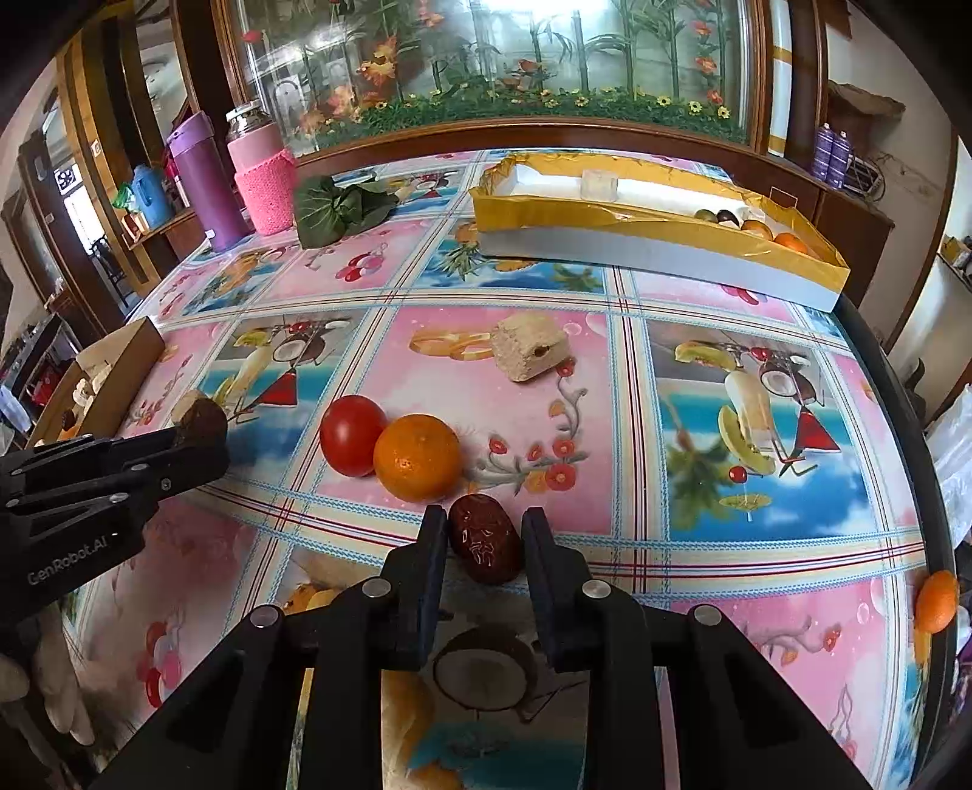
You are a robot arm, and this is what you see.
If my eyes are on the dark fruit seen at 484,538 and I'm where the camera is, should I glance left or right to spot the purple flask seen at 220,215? Left
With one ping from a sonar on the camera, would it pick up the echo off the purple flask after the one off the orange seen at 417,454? Yes
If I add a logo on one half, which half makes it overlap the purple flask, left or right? Left
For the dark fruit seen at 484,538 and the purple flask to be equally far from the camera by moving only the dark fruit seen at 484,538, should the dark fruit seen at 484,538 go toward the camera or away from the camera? Away from the camera
